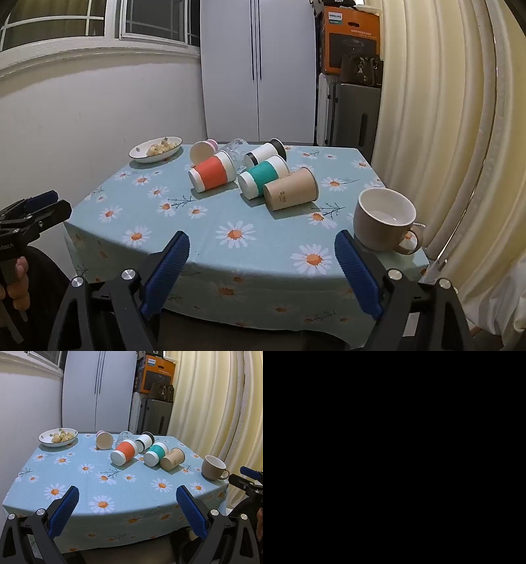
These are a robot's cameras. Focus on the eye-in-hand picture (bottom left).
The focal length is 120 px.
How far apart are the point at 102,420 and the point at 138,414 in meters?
0.537

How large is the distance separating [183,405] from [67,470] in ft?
4.427

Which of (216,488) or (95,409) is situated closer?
(216,488)

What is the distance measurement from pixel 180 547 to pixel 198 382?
140.6cm

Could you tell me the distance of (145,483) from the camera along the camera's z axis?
1.160 ft

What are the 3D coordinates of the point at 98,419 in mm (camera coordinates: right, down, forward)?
(-478, -548, 1656)

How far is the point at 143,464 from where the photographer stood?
1.456ft

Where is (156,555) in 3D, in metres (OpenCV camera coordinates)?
(0.137, 0.517, 0.473)

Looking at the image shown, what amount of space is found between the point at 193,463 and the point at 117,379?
1515 millimetres

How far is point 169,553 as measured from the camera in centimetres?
47.8

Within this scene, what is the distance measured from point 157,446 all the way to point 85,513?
33.5cm

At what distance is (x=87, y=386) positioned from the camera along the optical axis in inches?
53.42

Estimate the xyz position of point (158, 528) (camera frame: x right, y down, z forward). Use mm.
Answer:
(96, 251, 367)

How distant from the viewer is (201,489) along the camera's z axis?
348 millimetres

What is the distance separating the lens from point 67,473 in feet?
1.109

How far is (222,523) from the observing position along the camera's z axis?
5.1 centimetres

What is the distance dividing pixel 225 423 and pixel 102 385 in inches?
59.86

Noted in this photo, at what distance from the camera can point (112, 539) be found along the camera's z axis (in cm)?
31.9

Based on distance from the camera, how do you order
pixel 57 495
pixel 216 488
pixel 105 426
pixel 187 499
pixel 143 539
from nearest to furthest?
pixel 187 499
pixel 57 495
pixel 216 488
pixel 143 539
pixel 105 426

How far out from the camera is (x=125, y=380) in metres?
1.460

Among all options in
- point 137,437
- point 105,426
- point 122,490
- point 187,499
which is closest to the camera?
point 187,499

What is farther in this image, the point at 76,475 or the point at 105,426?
the point at 105,426

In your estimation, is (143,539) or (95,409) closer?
(143,539)
